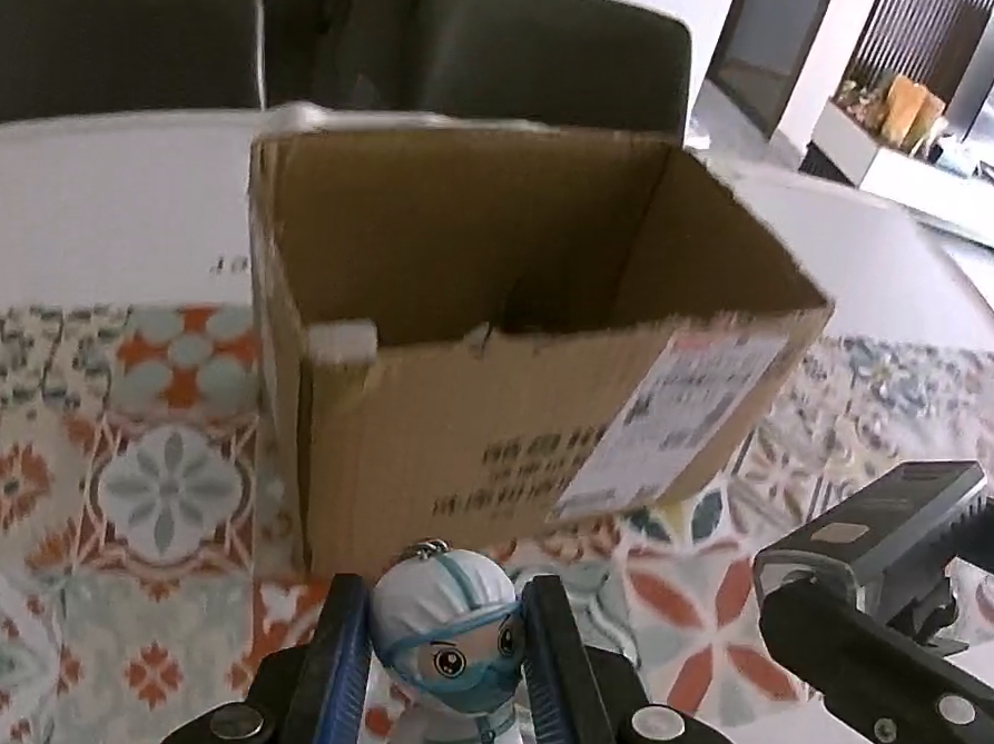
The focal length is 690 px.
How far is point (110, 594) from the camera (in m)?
0.296
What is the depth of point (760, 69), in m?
3.200
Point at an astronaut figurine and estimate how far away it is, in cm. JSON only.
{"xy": [450, 630], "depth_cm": 10.5}
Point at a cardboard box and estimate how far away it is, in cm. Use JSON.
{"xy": [462, 354], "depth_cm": 21.4}
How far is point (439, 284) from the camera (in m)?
0.388
